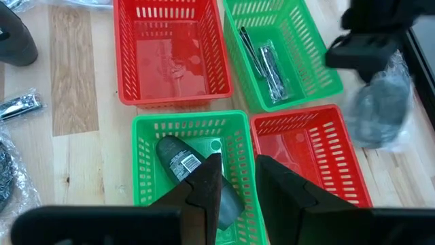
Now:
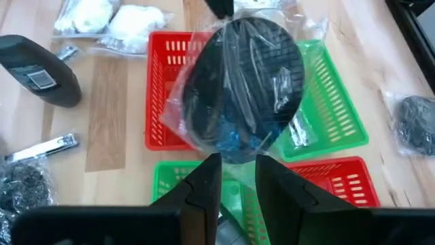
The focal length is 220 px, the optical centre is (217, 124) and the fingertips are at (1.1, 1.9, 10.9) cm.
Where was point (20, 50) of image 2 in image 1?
out of view
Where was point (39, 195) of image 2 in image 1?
[0, 163]
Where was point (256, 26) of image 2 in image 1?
out of view
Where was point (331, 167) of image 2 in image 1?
[308, 117]
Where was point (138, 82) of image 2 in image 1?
[105, 38]
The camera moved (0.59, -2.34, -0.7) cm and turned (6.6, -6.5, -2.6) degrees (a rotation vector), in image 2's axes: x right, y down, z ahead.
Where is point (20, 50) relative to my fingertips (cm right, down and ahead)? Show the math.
Match in image 1: out of view, so can't triangulate
Estimated depth ≈ 19.4 cm
Right of the camera ≈ -17.6 cm
Down from the camera ≈ -6.6 cm
From the fingertips = (right, down, depth) − fingertips = (-17.6, -6.6, 19.4) − (1.1, 1.9, 10.9) = (-18.7, -8.5, 8.5) cm
If I closed now, would that point be between the fingertips? no
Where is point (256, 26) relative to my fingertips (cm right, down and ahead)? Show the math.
Match in image 1: out of view, so can't triangulate
Estimated depth ≈ 11.9 cm
Right of the camera = (x − centre x) × depth / focal length = (256 − 217) × 11.9 / 220 = 2.1 cm
Down from the camera = (y − centre y) × depth / focal length = (26 − 124) × 11.9 / 220 = -5.3 cm
From the fingertips = (right, down, depth) − fingertips = (2.1, -5.3, 11.9) − (1.1, 1.9, 10.9) = (1.0, -7.2, 1.0) cm
If I closed now, would that point be between the fingertips? no
